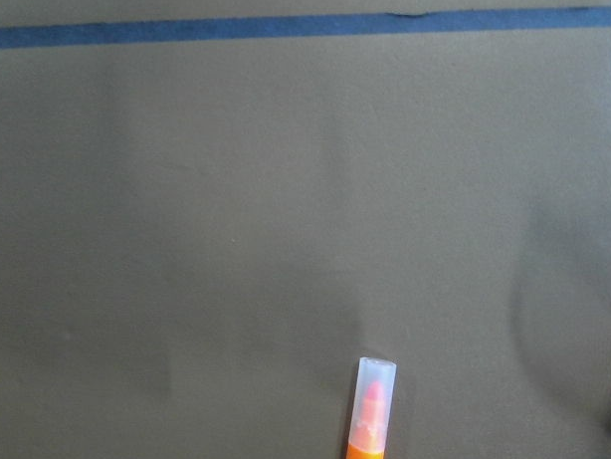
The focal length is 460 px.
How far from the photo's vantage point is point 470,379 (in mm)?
204

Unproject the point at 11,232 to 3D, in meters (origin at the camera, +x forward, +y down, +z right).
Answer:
(0.207, 0.001, -0.132)

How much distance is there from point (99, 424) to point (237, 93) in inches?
6.27

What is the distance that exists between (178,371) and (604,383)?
189 mm

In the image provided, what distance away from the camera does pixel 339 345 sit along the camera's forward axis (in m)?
0.20

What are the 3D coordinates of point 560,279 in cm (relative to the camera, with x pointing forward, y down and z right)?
(20.8, 2.2, 11.5)

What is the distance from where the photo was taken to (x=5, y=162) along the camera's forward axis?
20.9 centimetres

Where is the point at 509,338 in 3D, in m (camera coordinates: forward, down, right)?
(0.206, 0.048, 0.091)

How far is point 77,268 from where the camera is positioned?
0.675ft

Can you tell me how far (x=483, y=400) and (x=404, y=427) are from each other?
1.45 inches

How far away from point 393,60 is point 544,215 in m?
0.10

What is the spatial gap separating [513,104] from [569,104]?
2.6 centimetres

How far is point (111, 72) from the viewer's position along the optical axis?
0.21 metres

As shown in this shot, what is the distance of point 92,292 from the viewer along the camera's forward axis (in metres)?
0.20

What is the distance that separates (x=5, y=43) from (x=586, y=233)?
280 mm

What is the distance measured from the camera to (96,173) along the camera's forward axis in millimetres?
209

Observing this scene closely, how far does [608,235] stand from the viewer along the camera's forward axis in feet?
0.69

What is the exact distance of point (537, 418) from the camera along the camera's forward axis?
8.00 inches
